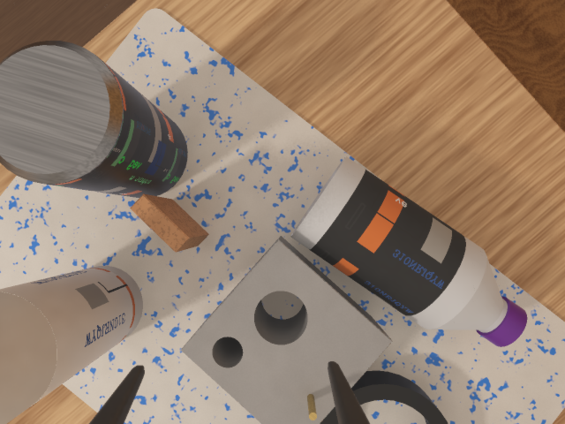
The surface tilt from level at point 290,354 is 0 deg.
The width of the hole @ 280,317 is 3.2cm.
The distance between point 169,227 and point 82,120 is 8.1cm.
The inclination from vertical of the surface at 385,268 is 62 deg.
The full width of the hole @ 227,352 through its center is 1.8cm.
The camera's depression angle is 88 deg.
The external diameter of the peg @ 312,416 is 0.4cm.
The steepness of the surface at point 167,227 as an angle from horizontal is 1 deg.
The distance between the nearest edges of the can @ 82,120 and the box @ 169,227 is 0.6cm.
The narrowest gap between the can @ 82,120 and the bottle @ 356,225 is 9.2cm.
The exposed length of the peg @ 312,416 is 2.2cm.
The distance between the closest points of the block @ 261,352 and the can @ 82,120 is 8.4cm.
